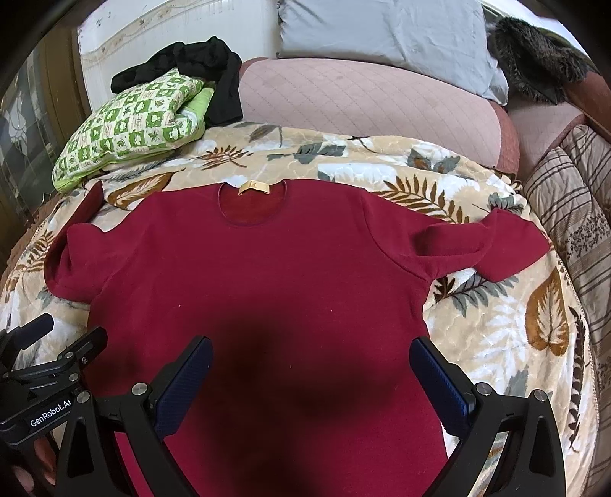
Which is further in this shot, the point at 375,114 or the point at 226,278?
the point at 375,114

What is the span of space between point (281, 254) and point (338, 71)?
1.459ft

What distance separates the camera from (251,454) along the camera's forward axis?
0.133 meters

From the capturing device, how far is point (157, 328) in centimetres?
19.4

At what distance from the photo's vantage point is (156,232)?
26.6cm

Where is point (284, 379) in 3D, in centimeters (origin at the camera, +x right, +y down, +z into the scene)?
(-1.8, 8.5, 17.2)

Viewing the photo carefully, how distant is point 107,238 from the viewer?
25.5cm

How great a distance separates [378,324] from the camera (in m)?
0.199

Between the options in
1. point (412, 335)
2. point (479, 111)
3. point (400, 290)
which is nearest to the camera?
point (412, 335)

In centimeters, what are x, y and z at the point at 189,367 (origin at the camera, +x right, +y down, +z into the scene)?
(-5.0, 4.1, 8.5)

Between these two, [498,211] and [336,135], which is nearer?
[498,211]

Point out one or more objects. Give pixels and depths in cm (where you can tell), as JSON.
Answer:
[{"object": "black garment", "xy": [206, 76]}, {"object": "leaf-patterned blanket", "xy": [497, 344], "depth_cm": 18.6}]

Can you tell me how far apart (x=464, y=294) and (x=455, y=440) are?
161 millimetres

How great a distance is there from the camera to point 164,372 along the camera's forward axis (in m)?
0.076

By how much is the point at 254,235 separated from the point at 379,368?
19.5cm

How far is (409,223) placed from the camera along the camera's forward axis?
289 millimetres

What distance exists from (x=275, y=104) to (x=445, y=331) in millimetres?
507

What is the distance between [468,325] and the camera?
0.676 feet
